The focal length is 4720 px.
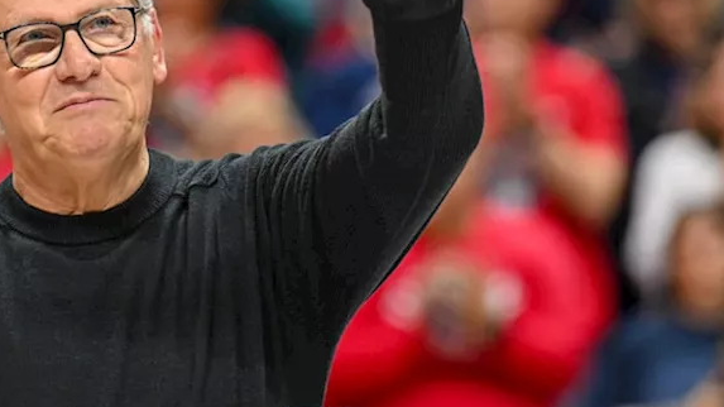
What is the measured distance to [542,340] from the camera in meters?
11.6

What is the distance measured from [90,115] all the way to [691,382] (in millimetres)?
6829

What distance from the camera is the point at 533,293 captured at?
11.9 m

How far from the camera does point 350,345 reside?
456 inches

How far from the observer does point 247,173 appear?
5.20 meters

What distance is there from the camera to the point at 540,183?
12.7 meters

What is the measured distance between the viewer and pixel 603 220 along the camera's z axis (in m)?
12.6

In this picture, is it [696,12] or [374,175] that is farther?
[696,12]

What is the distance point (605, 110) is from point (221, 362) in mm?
8239

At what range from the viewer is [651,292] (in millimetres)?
12258

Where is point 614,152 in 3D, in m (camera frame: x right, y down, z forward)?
(0.69, -0.14, 12.90)

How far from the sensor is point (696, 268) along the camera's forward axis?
11678 mm

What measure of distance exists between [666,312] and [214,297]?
22.7 feet

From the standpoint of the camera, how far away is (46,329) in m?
4.91

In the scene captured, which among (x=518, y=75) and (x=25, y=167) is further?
(x=518, y=75)

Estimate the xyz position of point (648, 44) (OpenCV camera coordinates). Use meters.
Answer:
(0.83, -0.46, 13.71)

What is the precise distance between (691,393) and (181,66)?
2405 mm

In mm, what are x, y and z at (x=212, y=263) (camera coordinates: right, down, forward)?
(-159, 64, 5050)

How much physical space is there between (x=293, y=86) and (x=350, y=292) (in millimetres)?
9016

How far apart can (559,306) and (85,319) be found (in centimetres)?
698

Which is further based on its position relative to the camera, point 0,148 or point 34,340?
point 0,148
